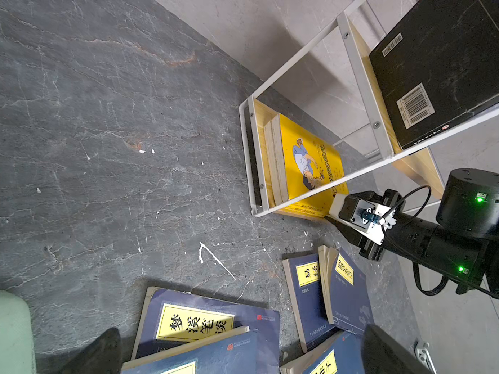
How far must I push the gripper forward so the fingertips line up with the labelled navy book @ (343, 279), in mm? approximately 285 mm
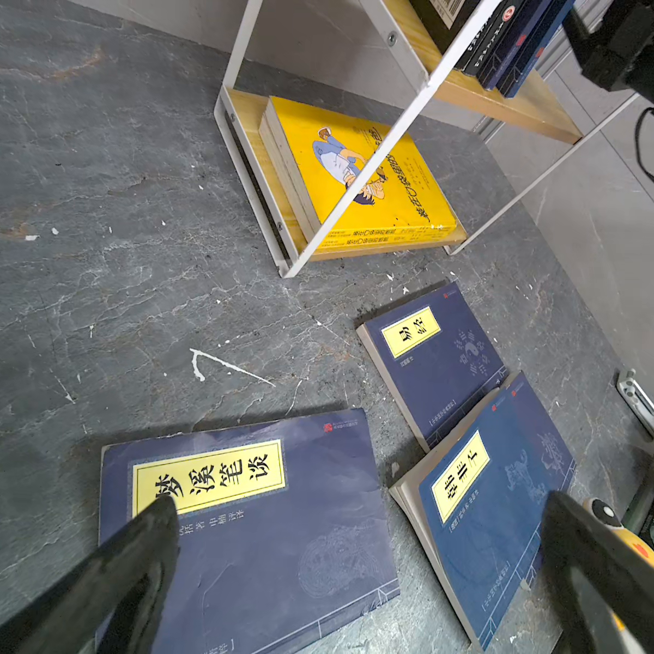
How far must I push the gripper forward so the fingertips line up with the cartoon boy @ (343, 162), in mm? approximately 341 mm
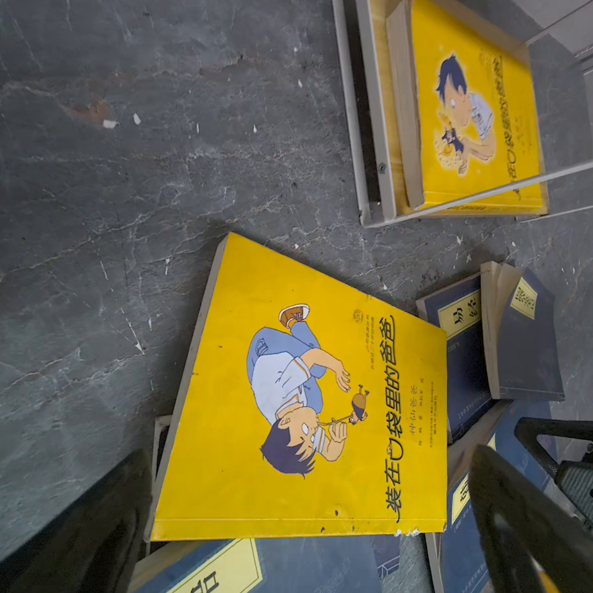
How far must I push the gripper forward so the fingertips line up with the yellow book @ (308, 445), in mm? approximately 74 mm
